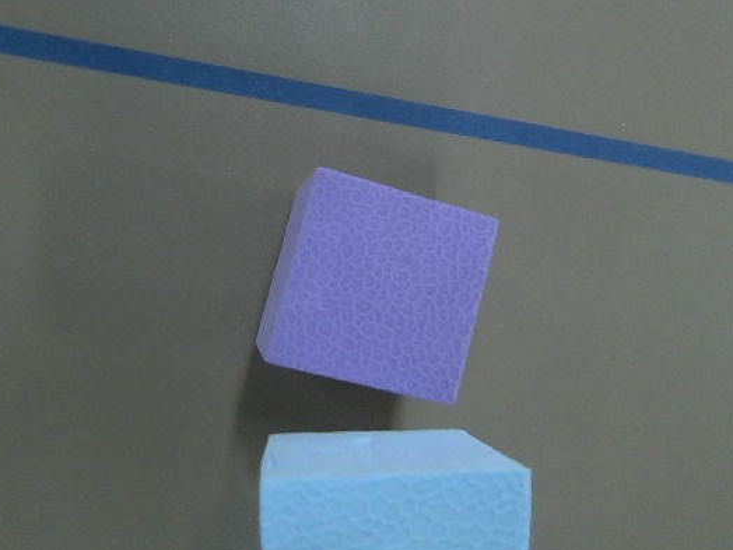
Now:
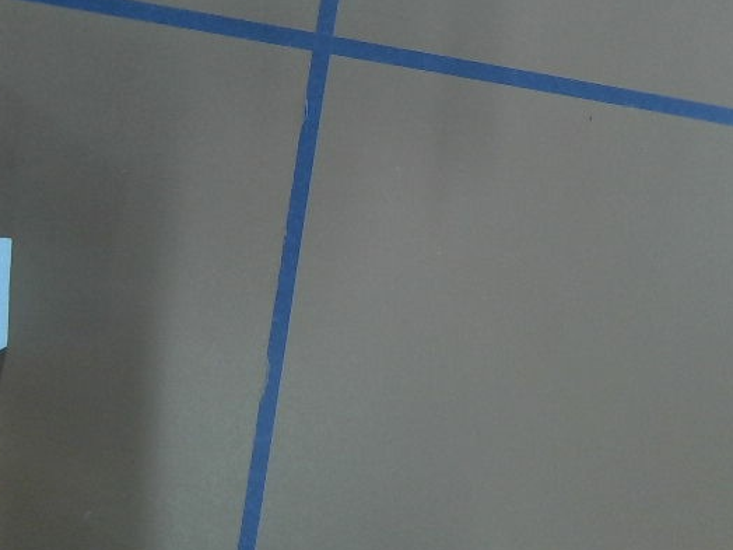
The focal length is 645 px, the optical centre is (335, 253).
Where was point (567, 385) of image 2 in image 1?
out of view
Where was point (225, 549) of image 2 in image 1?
out of view
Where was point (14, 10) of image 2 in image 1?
[480, 154]
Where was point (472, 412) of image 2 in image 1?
out of view
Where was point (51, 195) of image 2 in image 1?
[520, 391]
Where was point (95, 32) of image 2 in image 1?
[574, 181]
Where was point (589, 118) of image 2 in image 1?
out of view
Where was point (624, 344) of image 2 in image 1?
out of view
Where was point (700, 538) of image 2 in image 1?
out of view
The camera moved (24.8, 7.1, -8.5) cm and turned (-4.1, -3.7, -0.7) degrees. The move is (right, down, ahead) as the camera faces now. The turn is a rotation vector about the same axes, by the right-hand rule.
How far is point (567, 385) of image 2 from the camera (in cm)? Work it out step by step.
In image 1: out of view, so can't triangulate
Estimated depth ~ 39.0 cm
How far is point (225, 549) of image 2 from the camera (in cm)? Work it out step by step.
In image 1: out of view, so can't triangulate
Estimated depth ~ 37.4 cm
